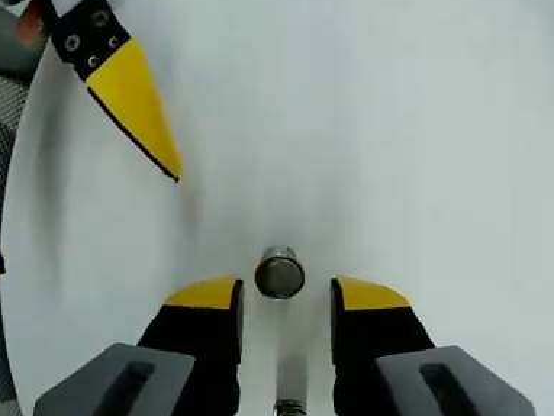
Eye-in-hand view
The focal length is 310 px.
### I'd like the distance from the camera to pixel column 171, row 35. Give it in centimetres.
About 16.2 centimetres

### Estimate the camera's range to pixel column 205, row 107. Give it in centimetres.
About 15.7 centimetres

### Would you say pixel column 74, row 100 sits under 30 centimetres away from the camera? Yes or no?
Yes

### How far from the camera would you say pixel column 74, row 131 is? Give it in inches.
About 6.1 inches

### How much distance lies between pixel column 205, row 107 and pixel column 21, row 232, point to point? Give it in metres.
About 0.148 metres

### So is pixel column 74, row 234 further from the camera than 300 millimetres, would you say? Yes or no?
No

